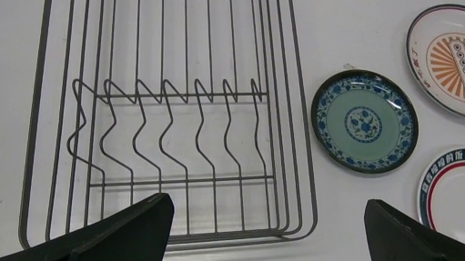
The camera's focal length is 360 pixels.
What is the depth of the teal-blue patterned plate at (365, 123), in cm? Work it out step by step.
Real size ≈ 15.0 cm
Opposite edges: (334, 75), (395, 167)
Size in the image = √((395 − 334)² + (167 − 75)²) = 110 px
Depth = focal length × real size / size in the image = 360 × 15.0 / 110 = 49.1 cm
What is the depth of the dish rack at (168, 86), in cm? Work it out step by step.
Real size ≈ 33.9 cm
Opposite edges: (34, 95), (304, 95)
Size in the image = 304 − 34 = 270 px
Depth = focal length × real size / size in the image = 360 × 33.9 / 270 = 45.2 cm
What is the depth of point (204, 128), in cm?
45.4
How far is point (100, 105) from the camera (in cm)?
44.1
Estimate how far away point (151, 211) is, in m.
0.129
